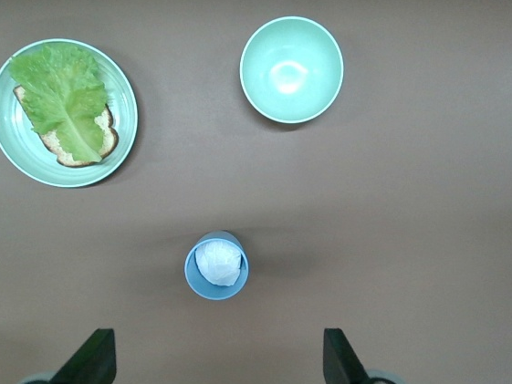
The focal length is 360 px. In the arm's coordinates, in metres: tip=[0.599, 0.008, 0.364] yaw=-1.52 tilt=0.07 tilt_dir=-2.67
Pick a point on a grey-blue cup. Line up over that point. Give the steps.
Grey-blue cup: pixel (208, 290)
Spot straight below the gripper: (228, 206)
Offset right in the image ≈ -0.029 m
Offset up in the image ≈ -0.097 m
Image right, in the arm's axes = (cos(yaw), sin(yaw)) = (cos(-1.52), sin(-1.52)) = (0.051, -0.999)
Image up, in the arm's axes = (-sin(yaw), cos(yaw)) = (0.999, 0.051)
Move = offset right × image right + offset up × image up = -0.029 × (0.051, -0.999) + (-0.097) × (0.999, 0.051) = (-0.098, 0.024) m
Target = tip + move = (0.599, 0.008) + (-0.098, 0.024) = (0.501, 0.032) m
Distance to move = √((-0.098)² + 0.024²) = 0.101 m
Lined up before the move (within 0.02 m)? 0.101 ≥ 0.02, so no
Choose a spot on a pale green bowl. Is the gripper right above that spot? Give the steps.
Pale green bowl: pixel (291, 62)
Spot straight below the gripper: (228, 206)
Offset right in the image ≈ 0.095 m
Offset up in the image ≈ 0.204 m
Image right, in the arm's axes = (cos(yaw), sin(yaw)) = (cos(-1.52), sin(-1.52)) = (0.051, -0.999)
Image up, in the arm's axes = (-sin(yaw), cos(yaw)) = (0.999, 0.051)
Move = offset right × image right + offset up × image up = 0.095 × (0.051, -0.999) + 0.204 × (0.999, 0.051) = (0.209, -0.085) m
Target = tip + move = (0.599, 0.008) + (0.209, -0.085) = (0.808, -0.077) m
Distance to move = √(0.209² + (-0.085)²) = 0.226 m
Lined up (within 0.02 m)? 0.226 ≥ 0.02, so no
